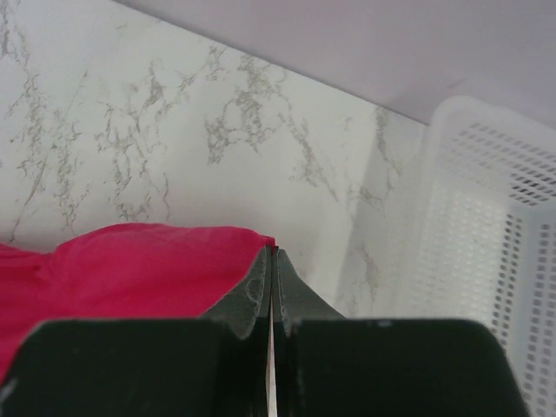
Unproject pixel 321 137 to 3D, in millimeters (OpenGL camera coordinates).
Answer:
(51, 82, -391)

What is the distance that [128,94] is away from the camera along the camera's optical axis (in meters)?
0.35

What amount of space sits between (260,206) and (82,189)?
0.18m

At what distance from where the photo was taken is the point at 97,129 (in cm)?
34.1

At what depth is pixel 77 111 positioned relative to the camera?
1.115 feet

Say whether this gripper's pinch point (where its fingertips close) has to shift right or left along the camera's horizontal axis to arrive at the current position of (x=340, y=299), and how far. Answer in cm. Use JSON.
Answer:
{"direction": "right", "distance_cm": 7.1}

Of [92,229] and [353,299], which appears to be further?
[353,299]

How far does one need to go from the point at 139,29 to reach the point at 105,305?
0.29 meters

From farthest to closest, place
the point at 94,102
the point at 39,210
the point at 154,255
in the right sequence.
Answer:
the point at 94,102 → the point at 39,210 → the point at 154,255

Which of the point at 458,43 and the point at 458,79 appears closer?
the point at 458,43

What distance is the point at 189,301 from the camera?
282 mm

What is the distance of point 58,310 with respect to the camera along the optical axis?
0.30 meters

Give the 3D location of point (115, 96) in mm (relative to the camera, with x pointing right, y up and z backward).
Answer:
(-167, 117, -350)

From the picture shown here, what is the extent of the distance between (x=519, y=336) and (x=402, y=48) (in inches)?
13.98

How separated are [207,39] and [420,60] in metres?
0.23

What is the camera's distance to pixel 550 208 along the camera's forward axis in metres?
0.41

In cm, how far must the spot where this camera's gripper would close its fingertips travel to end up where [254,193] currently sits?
22.0

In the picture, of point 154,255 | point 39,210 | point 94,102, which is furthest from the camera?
point 94,102

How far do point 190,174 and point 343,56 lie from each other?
0.20 m

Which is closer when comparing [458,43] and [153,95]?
[458,43]

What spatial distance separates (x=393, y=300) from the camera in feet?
0.88

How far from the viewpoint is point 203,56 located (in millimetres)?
377

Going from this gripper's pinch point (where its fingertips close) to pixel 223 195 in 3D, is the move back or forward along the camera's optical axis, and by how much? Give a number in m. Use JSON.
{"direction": "forward", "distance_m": 0.208}

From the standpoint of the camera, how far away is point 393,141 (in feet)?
1.35

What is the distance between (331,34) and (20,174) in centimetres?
32.7

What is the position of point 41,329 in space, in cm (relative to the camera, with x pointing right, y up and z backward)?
(-2.4, -1.2, -3.4)

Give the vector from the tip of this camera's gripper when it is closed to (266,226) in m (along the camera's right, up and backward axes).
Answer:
(-0.009, 0.003, -0.212)
